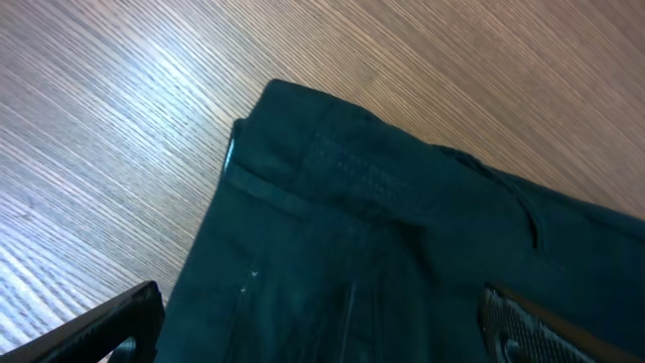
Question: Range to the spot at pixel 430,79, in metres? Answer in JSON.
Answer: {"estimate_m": 0.237}

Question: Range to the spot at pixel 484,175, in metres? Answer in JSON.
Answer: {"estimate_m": 0.239}

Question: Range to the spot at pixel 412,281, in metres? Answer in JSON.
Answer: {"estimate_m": 0.224}

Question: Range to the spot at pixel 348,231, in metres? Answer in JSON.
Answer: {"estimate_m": 0.216}

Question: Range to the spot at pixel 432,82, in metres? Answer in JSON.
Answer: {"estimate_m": 0.237}

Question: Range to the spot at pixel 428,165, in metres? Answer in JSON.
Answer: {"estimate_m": 0.225}

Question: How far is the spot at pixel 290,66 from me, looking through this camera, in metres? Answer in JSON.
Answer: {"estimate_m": 0.216}

